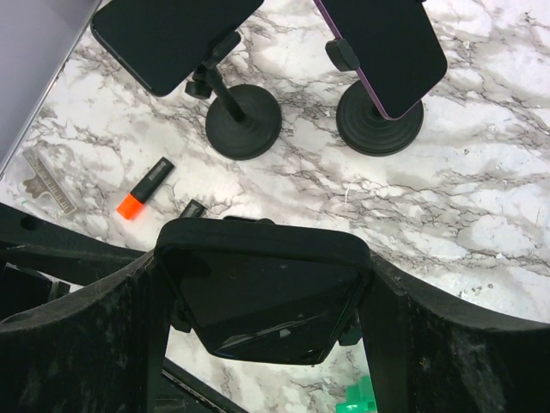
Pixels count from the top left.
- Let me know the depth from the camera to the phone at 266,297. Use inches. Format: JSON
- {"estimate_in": 5.1}
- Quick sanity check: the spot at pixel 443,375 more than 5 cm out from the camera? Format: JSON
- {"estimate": true}
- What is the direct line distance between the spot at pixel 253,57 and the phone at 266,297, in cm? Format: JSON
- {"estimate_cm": 46.4}
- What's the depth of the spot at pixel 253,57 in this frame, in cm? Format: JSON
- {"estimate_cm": 50.9}
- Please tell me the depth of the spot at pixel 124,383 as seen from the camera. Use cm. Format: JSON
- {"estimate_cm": 9.3}
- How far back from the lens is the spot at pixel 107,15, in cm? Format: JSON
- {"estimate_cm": 23.9}
